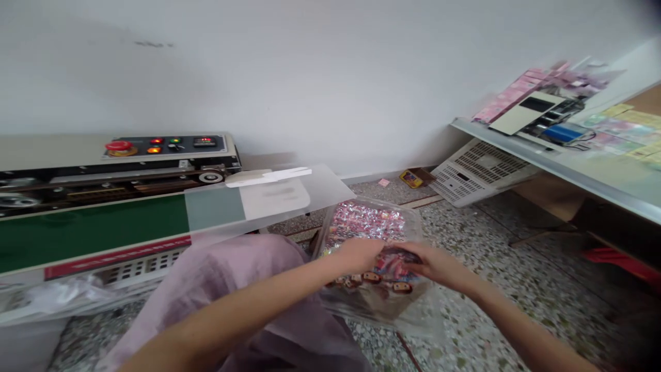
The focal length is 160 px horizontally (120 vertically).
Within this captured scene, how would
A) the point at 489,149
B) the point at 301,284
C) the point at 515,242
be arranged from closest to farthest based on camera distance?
the point at 301,284 < the point at 489,149 < the point at 515,242

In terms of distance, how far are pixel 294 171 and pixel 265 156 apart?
0.34 m

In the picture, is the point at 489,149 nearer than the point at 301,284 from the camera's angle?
No

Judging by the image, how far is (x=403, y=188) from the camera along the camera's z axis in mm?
1331

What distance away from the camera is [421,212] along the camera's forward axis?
117.8 centimetres

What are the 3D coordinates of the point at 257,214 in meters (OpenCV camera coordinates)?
(-0.159, 0.090, 0.379)

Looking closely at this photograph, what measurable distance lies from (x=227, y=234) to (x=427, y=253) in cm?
40.5

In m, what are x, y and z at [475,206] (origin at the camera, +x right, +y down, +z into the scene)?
(1.306, 0.245, 1.399)

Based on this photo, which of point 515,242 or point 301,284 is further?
point 515,242

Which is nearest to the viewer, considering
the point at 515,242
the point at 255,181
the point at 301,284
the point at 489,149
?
the point at 301,284

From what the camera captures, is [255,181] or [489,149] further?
[489,149]

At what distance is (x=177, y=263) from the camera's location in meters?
0.30

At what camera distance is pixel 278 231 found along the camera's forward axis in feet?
2.82

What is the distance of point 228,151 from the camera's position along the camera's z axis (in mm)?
426

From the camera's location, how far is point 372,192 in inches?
48.23

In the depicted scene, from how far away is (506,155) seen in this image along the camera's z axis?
3.128 feet

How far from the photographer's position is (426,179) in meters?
1.39

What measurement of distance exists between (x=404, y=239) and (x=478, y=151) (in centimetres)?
105.2

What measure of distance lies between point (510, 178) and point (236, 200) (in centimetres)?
150.4

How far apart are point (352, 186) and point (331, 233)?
28.26 inches

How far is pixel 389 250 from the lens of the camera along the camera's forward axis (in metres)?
0.34

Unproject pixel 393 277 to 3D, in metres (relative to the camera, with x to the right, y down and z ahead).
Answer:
(0.162, 0.292, 0.384)

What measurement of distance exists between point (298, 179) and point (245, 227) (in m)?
0.21
